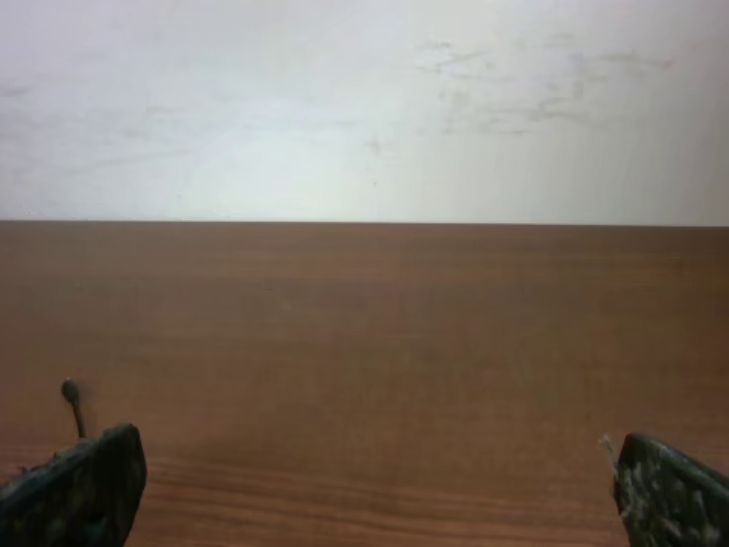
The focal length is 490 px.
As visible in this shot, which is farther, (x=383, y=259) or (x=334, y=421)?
(x=383, y=259)

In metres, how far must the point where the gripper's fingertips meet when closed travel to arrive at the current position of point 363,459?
0.23

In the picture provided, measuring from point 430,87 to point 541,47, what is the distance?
12.3cm

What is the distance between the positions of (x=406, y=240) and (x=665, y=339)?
0.29 m

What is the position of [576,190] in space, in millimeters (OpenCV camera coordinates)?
(254, -99, 579)

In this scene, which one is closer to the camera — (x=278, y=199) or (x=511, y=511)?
(x=511, y=511)

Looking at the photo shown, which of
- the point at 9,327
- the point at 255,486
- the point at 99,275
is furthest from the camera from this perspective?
the point at 99,275

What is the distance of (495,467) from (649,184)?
429 mm

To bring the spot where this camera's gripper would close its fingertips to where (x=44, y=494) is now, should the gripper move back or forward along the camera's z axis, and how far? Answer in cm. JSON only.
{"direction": "back", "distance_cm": 2.5}

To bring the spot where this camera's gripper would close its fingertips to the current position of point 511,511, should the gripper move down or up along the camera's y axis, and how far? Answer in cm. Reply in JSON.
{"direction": "down", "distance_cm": 9.7}

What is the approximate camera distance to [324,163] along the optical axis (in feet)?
2.00

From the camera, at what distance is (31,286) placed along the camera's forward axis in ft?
1.77

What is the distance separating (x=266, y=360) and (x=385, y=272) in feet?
0.56

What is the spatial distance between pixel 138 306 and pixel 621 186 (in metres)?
0.55

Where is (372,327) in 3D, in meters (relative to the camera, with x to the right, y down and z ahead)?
(0.008, 0.047, 0.431)

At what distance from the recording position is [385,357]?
0.39 metres

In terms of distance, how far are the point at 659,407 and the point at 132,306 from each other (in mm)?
461

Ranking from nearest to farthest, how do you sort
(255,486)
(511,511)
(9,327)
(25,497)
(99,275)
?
(25,497), (511,511), (255,486), (9,327), (99,275)

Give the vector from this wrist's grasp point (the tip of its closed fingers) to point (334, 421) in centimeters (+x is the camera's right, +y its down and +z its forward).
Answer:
(-2.4, 6.7, 24.3)

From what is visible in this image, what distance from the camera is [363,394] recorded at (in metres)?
0.36

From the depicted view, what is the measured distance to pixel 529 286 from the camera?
0.48 metres

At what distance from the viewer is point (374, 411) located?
344 millimetres

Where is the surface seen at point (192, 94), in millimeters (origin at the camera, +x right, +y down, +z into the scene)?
(-204, -212, 593)

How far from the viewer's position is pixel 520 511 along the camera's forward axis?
0.27 meters

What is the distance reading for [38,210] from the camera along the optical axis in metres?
0.71

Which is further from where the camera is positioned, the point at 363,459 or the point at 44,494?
the point at 363,459

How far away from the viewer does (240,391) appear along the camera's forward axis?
14.60 inches
